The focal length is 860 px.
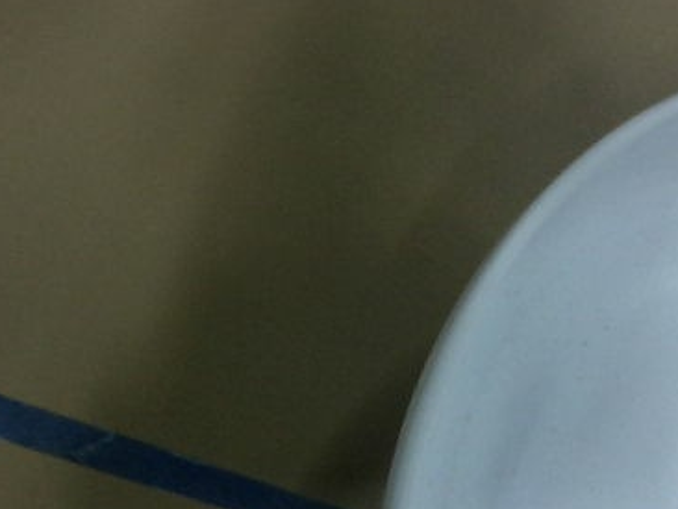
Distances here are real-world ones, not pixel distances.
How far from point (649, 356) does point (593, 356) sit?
0.053 ft

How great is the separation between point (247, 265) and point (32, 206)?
2.08 inches

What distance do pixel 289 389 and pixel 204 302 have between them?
0.033m

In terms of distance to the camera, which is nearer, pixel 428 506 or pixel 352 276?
pixel 428 506

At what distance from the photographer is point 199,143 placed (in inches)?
8.06

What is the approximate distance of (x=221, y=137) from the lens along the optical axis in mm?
207

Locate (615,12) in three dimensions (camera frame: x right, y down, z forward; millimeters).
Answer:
(78, -68, 248)

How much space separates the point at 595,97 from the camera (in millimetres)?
249

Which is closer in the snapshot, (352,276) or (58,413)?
(58,413)

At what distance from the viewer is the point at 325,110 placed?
0.217 meters

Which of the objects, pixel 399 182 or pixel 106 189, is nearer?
pixel 106 189

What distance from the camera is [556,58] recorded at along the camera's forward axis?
242 millimetres

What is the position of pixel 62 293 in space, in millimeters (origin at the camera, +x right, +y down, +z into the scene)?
(-64, 9, 196)

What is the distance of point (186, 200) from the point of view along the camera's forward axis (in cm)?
20.5

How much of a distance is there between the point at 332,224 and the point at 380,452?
65 millimetres

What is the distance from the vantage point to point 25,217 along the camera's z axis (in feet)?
0.627

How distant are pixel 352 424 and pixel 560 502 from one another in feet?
0.186

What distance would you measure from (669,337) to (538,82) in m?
0.077

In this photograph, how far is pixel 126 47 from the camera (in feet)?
0.641

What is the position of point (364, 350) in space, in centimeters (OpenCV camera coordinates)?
(0.7, 2.6, 23.0)

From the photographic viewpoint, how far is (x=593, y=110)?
0.249 meters
